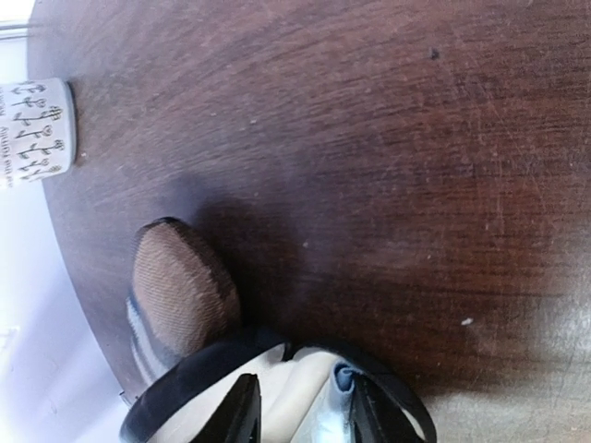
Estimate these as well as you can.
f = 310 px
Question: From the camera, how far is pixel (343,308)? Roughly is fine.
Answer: 0.10 m

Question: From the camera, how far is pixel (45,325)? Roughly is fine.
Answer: 0.39 m

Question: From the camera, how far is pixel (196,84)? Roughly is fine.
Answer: 0.11 m

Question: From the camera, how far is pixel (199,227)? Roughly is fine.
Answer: 0.13 m

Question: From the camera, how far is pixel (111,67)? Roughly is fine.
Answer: 0.15 m

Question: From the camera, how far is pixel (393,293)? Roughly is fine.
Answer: 0.09 m

